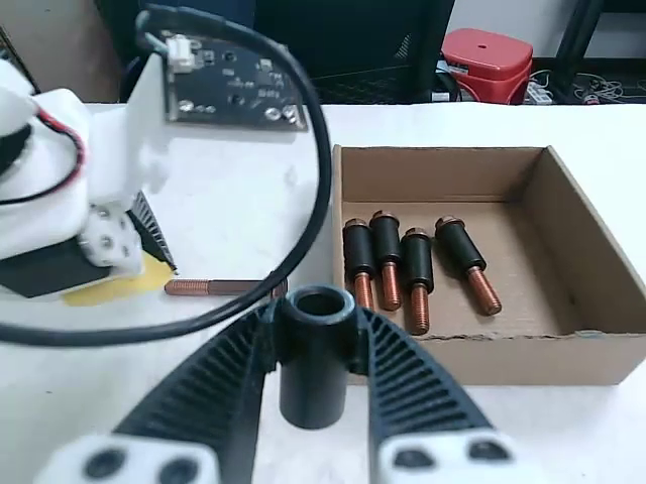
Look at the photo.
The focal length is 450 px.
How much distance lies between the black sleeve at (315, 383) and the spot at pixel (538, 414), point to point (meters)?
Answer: 0.155 meters.
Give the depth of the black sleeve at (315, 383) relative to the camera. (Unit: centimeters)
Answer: 12.5 centimeters.
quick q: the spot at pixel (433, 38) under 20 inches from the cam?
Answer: No.
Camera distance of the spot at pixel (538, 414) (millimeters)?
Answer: 228 millimeters.
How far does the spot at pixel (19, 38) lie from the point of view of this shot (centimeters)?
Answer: 110.5 centimeters.
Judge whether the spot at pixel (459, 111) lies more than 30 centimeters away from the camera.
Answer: Yes.
